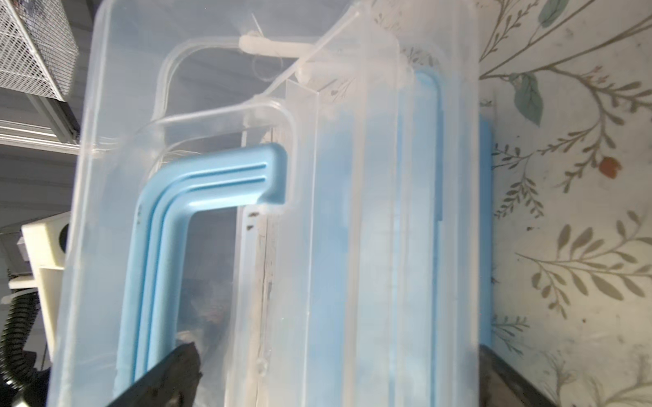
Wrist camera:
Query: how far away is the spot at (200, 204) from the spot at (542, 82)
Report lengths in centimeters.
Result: approximately 20.2 centimeters
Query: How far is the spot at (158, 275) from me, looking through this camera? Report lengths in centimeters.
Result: approximately 10.7 centimeters
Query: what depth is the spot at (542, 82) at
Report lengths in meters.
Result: approximately 0.165 meters
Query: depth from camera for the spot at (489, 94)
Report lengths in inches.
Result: approximately 7.7 inches
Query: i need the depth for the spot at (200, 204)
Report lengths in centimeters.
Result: approximately 10.7 centimeters
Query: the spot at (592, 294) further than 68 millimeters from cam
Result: yes
